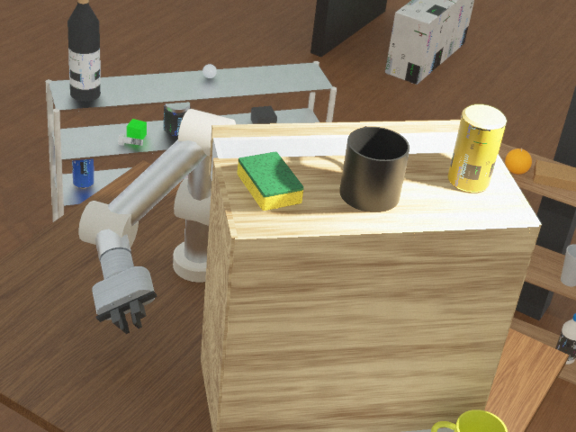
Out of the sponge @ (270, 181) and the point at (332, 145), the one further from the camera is the point at (332, 145).
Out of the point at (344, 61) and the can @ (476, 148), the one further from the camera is the point at (344, 61).
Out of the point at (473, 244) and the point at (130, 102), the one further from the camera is the point at (130, 102).
